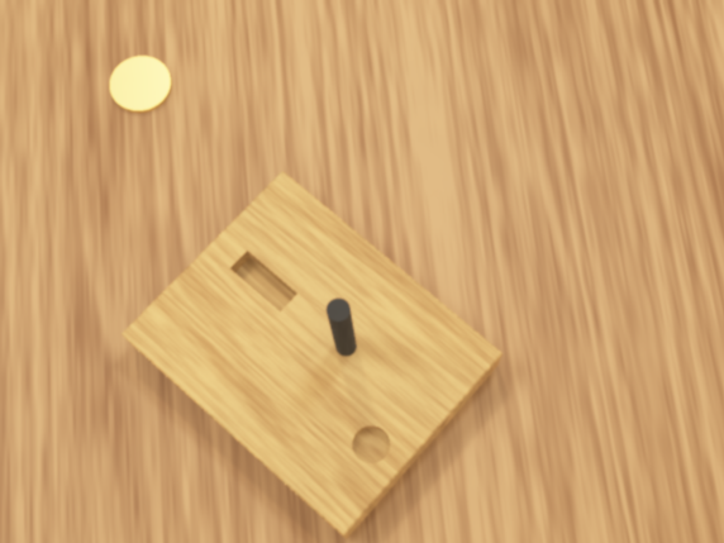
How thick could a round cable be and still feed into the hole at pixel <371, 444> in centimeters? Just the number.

1.2

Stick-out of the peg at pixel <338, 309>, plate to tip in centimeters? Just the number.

4.1

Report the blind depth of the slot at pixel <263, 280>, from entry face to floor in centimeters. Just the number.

0.7

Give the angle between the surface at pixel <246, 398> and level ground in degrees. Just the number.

0

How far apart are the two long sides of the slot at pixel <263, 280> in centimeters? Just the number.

0.8

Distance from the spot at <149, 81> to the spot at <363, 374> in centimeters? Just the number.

13.6

